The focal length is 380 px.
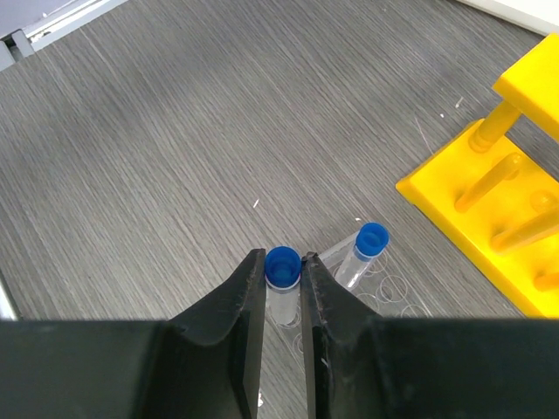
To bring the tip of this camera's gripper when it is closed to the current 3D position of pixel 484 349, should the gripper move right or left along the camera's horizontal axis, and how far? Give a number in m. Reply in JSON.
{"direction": "right", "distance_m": 0.017}

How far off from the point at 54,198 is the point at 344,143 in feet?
0.695

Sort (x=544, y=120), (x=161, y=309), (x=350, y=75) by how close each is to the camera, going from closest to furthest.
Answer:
(x=544, y=120)
(x=161, y=309)
(x=350, y=75)

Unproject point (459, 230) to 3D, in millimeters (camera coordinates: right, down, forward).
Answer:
(112, 13, 231)

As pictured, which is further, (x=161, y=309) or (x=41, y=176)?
(x=41, y=176)

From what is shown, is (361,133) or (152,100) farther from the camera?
(152,100)

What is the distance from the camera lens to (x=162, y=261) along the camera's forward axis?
25.3 centimetres

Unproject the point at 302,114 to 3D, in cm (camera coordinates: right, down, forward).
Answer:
(1.7, -7.0, 28.1)

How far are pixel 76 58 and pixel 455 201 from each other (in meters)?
0.312

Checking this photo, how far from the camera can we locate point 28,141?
0.290 meters

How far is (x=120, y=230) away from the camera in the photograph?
0.262 m

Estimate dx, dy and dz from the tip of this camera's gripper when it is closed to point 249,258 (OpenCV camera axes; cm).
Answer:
(-1.1, -0.3, -1.7)

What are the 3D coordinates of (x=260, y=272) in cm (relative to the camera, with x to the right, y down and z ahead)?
(-0.6, 2.0, 12.0)

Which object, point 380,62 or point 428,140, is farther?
point 380,62

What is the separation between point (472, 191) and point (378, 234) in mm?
89

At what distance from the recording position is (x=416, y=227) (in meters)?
0.248

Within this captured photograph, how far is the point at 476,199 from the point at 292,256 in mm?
142

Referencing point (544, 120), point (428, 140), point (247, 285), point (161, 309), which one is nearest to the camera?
point (247, 285)

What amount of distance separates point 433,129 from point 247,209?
14.5cm

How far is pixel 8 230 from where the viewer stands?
10.55 inches

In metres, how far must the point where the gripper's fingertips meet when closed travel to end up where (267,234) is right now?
0.105

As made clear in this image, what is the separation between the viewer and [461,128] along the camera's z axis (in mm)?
268

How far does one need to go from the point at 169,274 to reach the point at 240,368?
0.194m

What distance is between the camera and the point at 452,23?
0.297 metres

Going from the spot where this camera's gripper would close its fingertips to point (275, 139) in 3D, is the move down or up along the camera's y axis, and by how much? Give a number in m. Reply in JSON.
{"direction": "up", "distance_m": 0.071}

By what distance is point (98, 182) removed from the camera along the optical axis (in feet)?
0.902

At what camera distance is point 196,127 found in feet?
0.931
